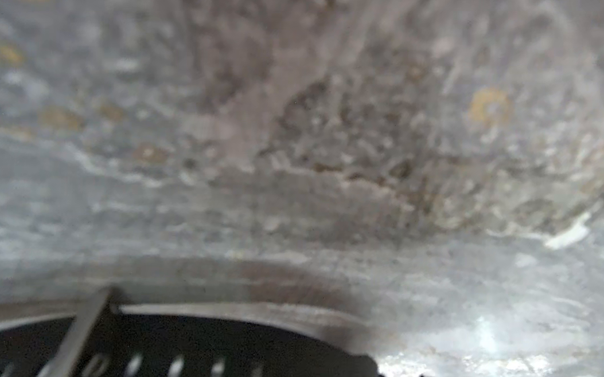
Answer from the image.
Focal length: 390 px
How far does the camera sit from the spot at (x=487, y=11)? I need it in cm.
3.4
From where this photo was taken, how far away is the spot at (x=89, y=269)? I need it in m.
0.067
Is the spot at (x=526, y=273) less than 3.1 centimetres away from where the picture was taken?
no
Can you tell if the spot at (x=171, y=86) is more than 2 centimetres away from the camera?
yes
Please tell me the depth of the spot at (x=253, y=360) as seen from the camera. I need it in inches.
2.8
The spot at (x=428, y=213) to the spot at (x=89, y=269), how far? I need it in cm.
5.3
